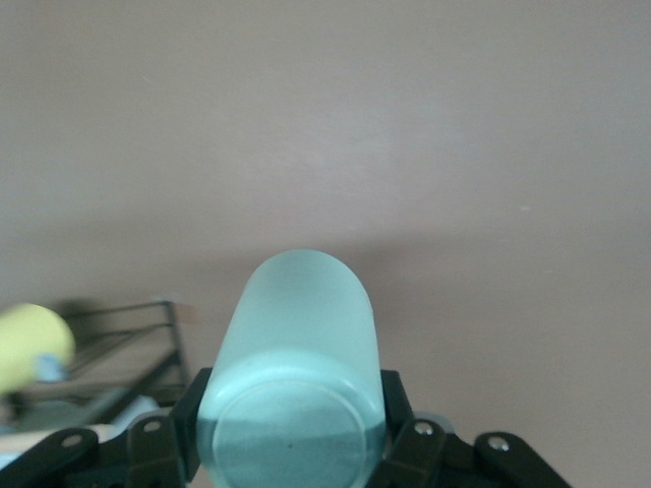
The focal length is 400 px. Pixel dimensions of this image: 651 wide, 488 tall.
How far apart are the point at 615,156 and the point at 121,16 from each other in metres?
0.572

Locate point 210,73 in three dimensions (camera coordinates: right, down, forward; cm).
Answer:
(-13.3, -19.3, 44.0)

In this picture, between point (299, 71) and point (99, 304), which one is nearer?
point (299, 71)

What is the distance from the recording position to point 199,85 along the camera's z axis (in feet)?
1.449

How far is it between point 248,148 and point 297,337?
36.8 centimetres

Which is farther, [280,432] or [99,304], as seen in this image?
[99,304]

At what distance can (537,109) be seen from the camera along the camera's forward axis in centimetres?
43.0

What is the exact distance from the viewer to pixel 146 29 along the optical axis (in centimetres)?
43.6

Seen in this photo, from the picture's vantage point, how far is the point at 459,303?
0.462m

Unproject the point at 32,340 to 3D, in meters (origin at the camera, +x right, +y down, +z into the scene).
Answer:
(-0.281, 0.090, 0.370)

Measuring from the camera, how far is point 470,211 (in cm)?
44.8

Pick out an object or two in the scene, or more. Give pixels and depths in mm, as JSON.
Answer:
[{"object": "mint-green cup", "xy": [296, 377], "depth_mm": 106}]

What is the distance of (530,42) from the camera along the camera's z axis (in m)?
0.421

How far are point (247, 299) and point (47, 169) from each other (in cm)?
44.2

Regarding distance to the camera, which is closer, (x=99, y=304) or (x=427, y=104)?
(x=427, y=104)

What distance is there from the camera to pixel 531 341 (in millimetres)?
464

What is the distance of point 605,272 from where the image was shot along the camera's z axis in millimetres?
450

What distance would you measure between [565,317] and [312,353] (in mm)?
452
